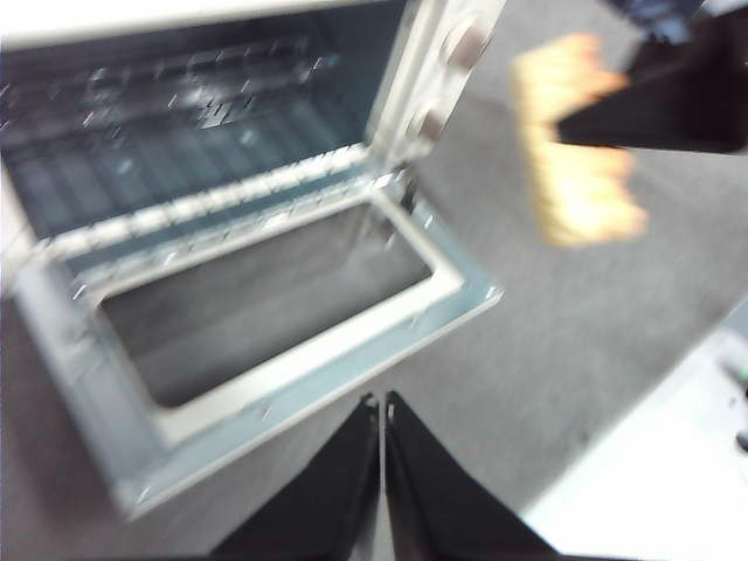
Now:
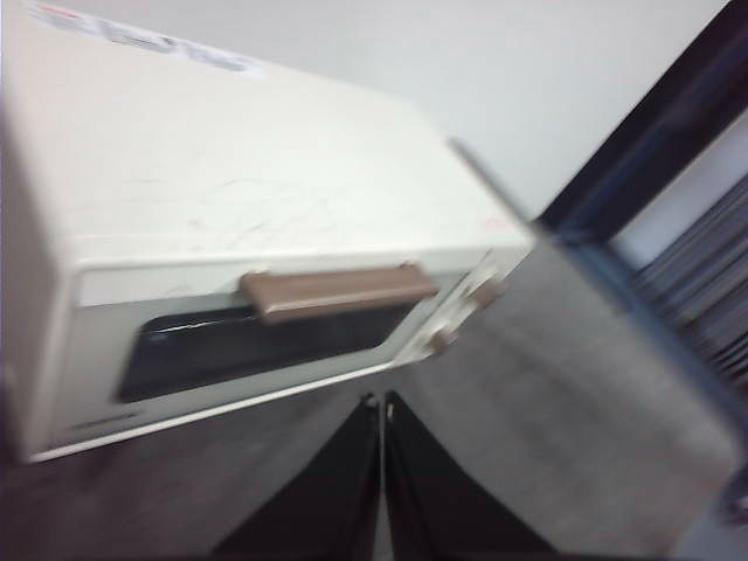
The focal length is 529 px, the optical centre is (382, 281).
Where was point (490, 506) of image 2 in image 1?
on the gripper
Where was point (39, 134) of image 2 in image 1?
out of view
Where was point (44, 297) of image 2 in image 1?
out of view
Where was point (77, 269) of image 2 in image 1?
out of view
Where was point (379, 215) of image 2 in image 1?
out of view
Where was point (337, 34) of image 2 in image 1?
out of view
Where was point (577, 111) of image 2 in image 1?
out of view
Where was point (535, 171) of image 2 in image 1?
out of view
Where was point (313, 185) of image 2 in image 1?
out of view
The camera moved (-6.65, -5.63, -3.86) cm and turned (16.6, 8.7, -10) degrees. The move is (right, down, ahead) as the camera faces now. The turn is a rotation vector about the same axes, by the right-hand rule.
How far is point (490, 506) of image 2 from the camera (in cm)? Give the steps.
In image 1: it moves with the camera, so can't triangulate
Depth ≈ 7.6 cm
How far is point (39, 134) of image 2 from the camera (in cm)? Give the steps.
In image 1: out of view, so can't triangulate
Depth ≈ 24.5 cm
